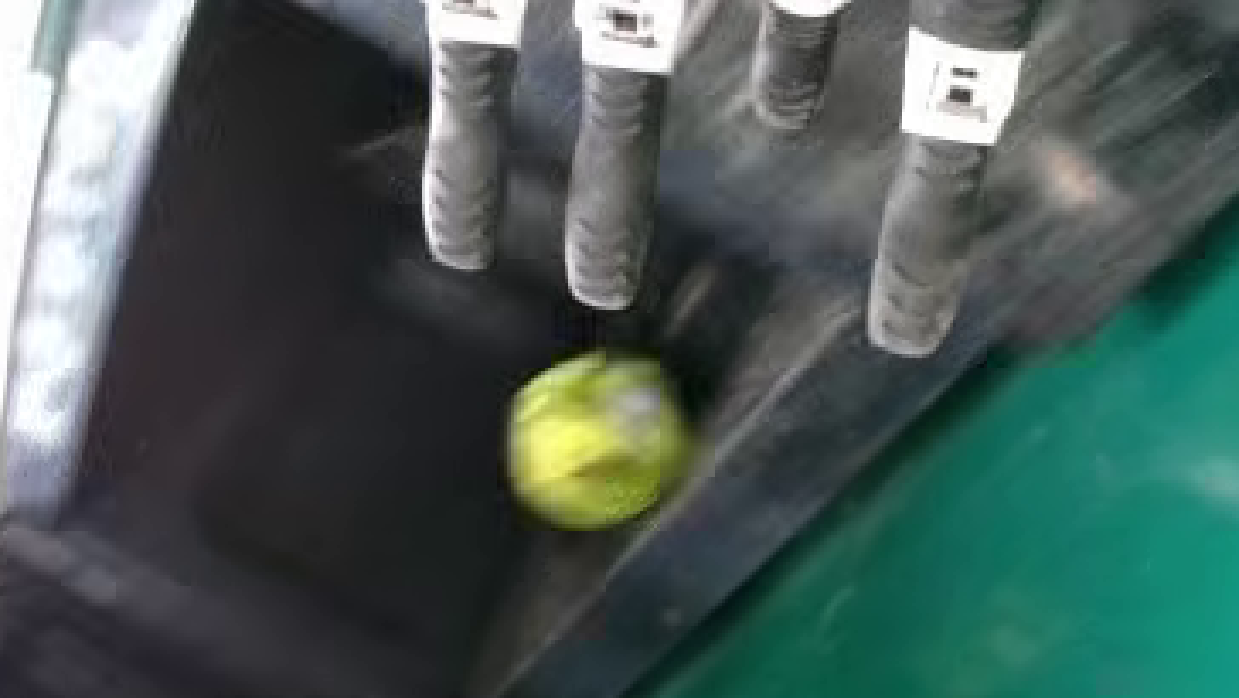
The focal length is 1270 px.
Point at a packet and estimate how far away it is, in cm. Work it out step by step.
Pixel: (600, 437)
Edge pixels: (563, 363), (624, 525)
Size in pixels = sqrt((624 - 563)^2 + (525 - 363)^2) = 173 px
True size ≈ 5.8 cm
Depth = focal length * true size / size in pixels = 1270 * 5.8 / 173 = 42.6 cm
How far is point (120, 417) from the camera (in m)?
0.444
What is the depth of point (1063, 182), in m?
0.252
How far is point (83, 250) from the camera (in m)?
0.352
